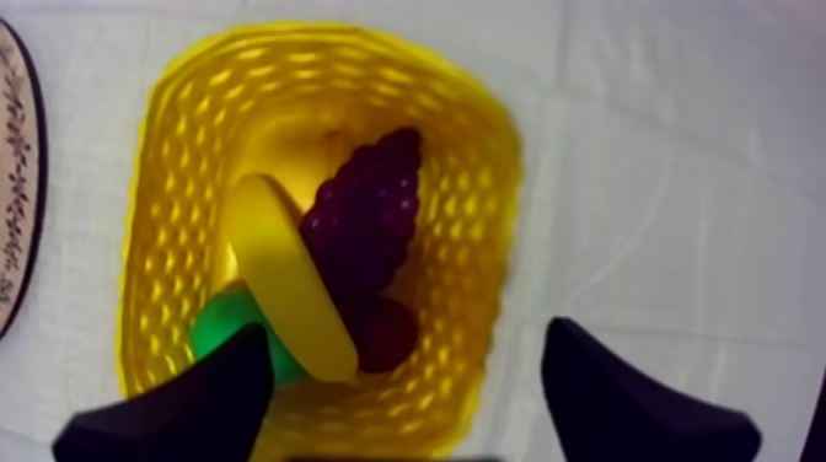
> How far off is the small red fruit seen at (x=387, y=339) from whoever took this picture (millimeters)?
269 mm
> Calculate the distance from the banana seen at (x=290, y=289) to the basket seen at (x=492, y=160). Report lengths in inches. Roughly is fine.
5 in
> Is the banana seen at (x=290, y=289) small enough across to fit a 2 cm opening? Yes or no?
no
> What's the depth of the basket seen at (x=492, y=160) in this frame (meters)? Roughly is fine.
0.24 m
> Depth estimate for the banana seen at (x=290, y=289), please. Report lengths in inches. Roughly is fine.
9 in
